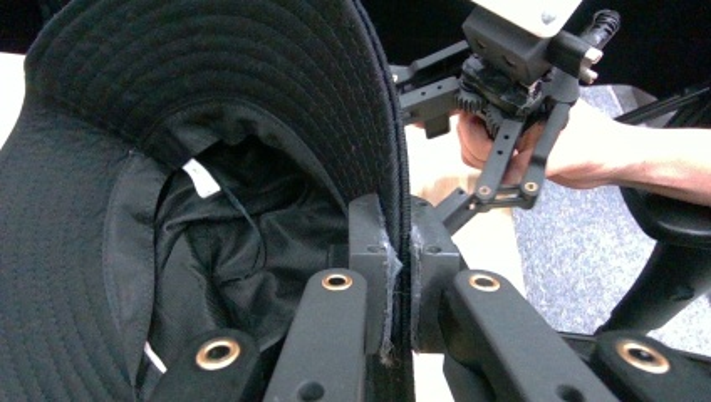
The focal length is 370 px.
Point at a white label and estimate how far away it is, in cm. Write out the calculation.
Location: (202, 178)
Edge pixels: (187, 162), (212, 193)
Size in pixels = sqrt((212 - 187)^2 + (193 - 162)^2) = 40 px
True size: about 3.1 cm
Distance = focal length * true size / size in pixels = 370 * 3.1 / 40 = 28.7 cm
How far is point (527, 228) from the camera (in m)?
1.131
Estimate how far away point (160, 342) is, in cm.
23.4
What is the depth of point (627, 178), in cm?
25.1
